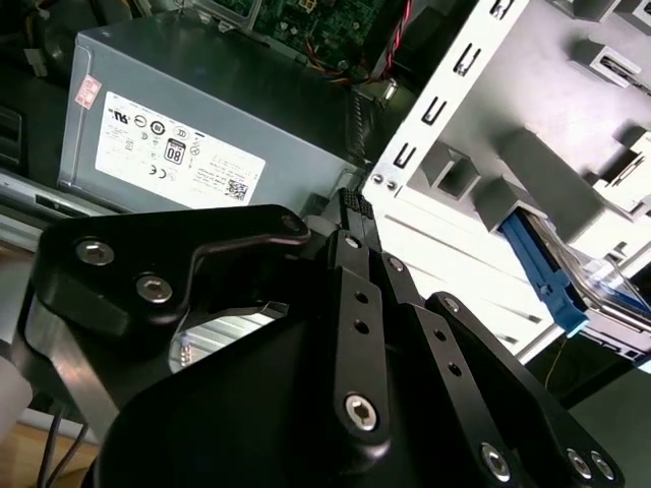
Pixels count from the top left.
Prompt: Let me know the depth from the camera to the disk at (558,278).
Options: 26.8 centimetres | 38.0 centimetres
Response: 26.8 centimetres

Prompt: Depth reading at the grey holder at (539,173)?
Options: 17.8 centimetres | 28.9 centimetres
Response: 28.9 centimetres

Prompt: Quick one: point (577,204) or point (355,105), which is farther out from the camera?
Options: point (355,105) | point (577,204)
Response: point (355,105)

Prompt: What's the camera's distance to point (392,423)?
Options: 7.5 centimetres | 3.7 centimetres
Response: 7.5 centimetres

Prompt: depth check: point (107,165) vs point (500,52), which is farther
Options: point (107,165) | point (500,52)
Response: point (500,52)

